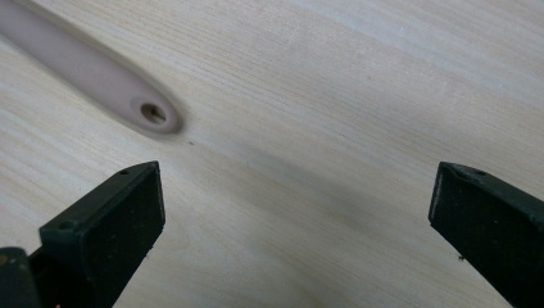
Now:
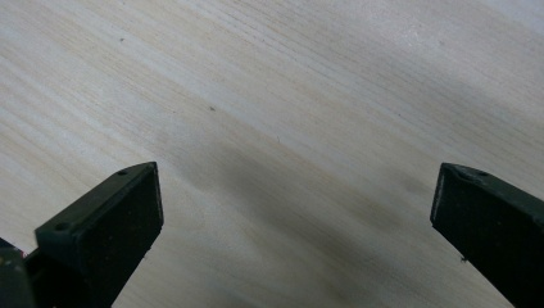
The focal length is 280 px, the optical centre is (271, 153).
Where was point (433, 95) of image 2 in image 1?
[367, 118]
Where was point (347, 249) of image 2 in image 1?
[314, 254]
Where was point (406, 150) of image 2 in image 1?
[352, 164]
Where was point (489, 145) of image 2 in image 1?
[418, 154]
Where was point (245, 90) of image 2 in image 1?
[217, 126]
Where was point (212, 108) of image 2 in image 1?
[191, 142]
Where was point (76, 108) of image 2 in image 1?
[75, 151]
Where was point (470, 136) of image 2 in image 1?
[402, 148]
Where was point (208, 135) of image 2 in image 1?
[189, 165]
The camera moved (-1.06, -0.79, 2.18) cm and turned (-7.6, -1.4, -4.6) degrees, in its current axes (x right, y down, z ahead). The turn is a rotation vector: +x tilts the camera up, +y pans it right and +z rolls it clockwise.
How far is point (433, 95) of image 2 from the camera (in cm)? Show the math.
Same point in image 1: (367, 118)
Lens distortion: small
Without the rotation = (367, 118) rotated by (7.6, 1.4, 4.6) degrees = (381, 87)
Parallax in x = 381 − 433 = -52 px
Pixels from centre = 381 − 271 = 110 px
Depth = (focal length × move right − pixels from centre × move ahead) / parallax = (280 × (-1.06) − 110 × 2.18) / (-52) = (-296.8 − 239.8) / (-52) = -536.6 / (-52) = 10.3 cm
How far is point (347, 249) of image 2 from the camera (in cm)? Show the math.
Same point in image 1: (314, 254)
Lens distortion: small
Without the rotation = (314, 254) rotated by (7.6, 1.4, 4.6) degrees = (313, 217)
Parallax in x = 313 − 347 = -34 px
Pixels from centre = 313 − 271 = 42 px
Depth = (focal length × move right − pixels from centre × move ahead) / parallax = (280 × (-1.06) − 42 × 2.18) / (-34) = (-296.8 − 91.56) / (-34) = -388.36 / (-34) = 11.4 cm
